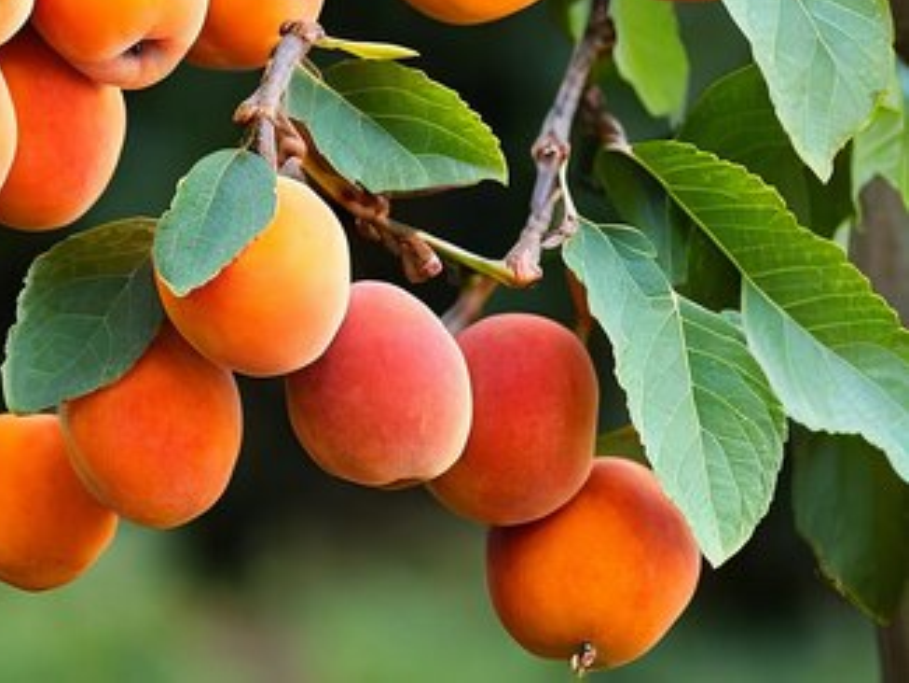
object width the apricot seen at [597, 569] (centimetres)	4.8
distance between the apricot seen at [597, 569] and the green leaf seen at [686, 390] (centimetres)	5.2
